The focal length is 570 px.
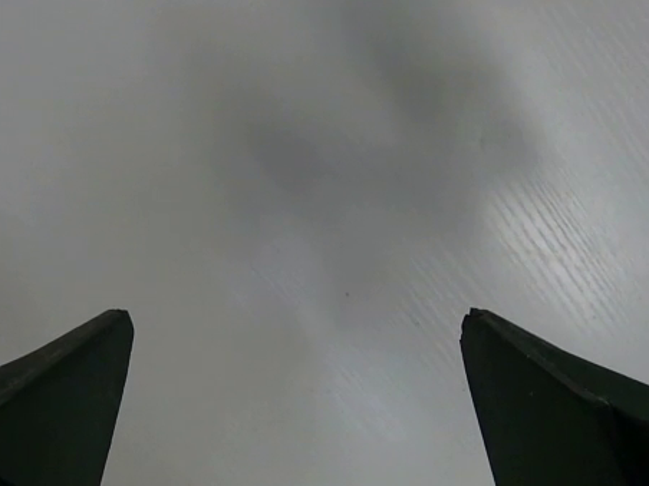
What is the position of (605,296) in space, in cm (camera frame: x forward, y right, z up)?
(28.6, 14.0, -2.7)

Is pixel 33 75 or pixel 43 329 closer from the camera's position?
pixel 33 75

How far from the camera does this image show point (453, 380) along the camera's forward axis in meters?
0.313

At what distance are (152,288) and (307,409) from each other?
0.118 m

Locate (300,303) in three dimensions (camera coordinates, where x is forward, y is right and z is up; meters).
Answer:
(0.321, -0.014, -0.034)

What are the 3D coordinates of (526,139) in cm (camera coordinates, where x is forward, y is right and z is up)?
(27.7, 9.8, 5.0)

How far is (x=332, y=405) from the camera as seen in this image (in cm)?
33.2

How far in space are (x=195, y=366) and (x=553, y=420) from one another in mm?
278

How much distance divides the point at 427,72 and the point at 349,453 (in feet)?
0.724

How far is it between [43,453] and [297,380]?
0.794 ft

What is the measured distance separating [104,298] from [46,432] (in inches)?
10.42

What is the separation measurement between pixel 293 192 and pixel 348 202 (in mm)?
30

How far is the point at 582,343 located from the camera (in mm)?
294

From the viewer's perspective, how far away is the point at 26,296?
36.1 centimetres

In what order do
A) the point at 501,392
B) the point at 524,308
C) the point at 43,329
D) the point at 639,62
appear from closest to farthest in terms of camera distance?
the point at 501,392 → the point at 639,62 → the point at 524,308 → the point at 43,329

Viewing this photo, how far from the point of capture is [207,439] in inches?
14.01

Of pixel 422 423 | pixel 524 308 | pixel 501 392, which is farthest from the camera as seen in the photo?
pixel 422 423

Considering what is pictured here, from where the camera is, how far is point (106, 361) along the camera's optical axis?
12.9 cm

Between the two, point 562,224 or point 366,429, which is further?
point 366,429

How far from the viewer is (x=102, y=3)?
30.5cm

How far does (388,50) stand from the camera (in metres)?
0.280

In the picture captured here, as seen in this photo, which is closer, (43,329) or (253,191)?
(253,191)

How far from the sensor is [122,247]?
33.7 centimetres
